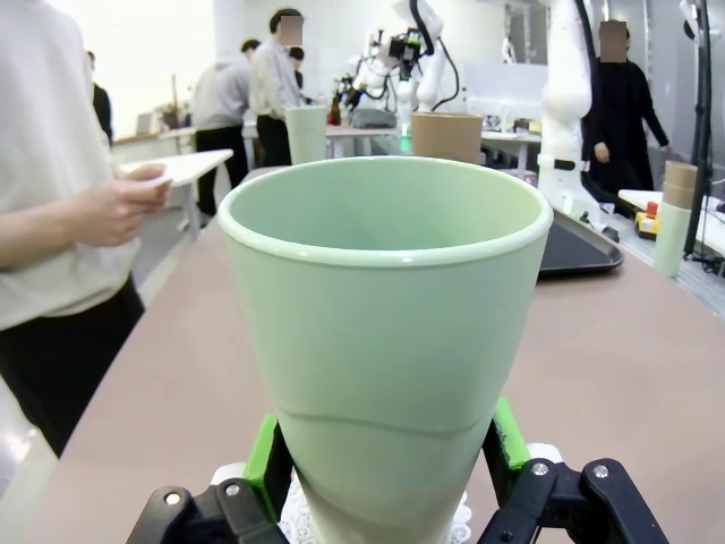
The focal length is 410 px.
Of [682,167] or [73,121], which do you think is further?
[682,167]

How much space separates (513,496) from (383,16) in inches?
211.36

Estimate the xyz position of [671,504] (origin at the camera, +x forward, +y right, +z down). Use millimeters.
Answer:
(158, 174, 127)

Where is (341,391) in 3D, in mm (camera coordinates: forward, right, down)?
(80, -4, 23)

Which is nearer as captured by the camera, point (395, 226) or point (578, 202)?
point (395, 226)

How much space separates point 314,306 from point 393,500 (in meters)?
0.07

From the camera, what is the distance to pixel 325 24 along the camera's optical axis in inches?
170.86

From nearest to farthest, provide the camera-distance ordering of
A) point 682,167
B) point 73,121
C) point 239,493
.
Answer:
point 239,493 → point 73,121 → point 682,167

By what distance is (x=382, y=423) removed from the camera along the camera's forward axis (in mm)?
84

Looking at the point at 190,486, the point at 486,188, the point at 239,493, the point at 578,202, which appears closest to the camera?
the point at 239,493

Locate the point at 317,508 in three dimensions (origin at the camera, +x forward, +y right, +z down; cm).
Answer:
(12.2, -1.5, 7.6)

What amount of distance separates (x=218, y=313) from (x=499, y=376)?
1.060 feet

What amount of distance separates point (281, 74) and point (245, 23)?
292.1 centimetres

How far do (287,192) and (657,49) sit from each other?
3.71m

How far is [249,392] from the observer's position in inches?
10.60

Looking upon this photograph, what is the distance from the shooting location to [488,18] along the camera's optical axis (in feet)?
14.66

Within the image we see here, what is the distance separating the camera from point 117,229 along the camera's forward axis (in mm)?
441

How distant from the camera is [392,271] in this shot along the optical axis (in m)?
0.06

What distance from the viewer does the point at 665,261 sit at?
72.7cm

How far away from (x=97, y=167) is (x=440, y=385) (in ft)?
2.07

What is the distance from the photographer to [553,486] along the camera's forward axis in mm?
86

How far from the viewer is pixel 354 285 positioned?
6.6cm
